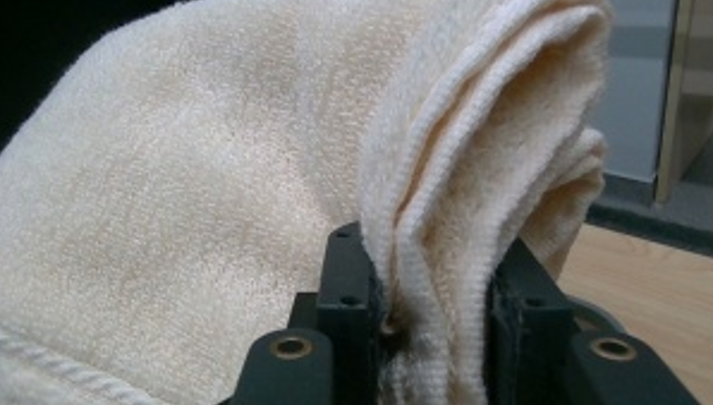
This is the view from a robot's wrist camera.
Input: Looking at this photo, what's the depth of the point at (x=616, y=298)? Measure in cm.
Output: about 40 centimeters
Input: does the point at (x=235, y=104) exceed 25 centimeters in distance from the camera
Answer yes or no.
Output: no
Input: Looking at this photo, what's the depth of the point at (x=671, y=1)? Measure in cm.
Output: about 114 centimeters
